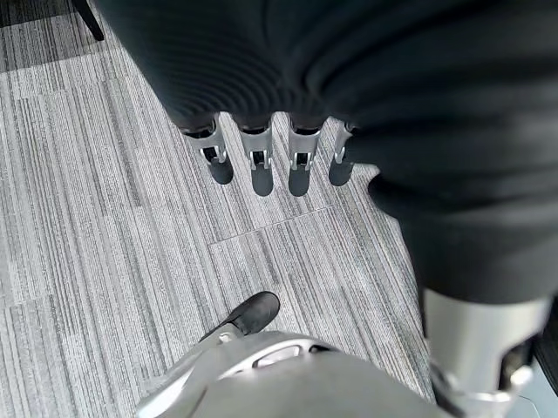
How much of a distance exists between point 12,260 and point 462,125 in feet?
2.350

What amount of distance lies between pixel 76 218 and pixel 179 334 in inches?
12.09

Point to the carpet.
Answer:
[105, 219]

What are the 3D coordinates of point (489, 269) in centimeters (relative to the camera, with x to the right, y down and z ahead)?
(5.3, 1.2, 7.1)

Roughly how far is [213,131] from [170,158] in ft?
1.724

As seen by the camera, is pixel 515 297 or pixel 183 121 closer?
pixel 515 297

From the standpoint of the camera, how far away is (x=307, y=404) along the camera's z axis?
101mm

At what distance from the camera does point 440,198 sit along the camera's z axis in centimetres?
6.5

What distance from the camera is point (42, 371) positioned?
0.479 metres

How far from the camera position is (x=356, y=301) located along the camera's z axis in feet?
1.890

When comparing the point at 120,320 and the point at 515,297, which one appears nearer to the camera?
the point at 515,297

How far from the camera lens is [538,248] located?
65 mm

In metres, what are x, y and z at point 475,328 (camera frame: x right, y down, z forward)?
(0.056, 0.031, 0.081)

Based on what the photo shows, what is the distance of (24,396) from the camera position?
46.7 centimetres

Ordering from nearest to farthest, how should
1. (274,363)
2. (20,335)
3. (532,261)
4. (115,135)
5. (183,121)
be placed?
(532,261) → (183,121) → (274,363) → (20,335) → (115,135)

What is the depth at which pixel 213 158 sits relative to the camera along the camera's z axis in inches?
5.77

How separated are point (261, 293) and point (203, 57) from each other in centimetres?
50.9

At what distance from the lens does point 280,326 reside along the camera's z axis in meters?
0.547
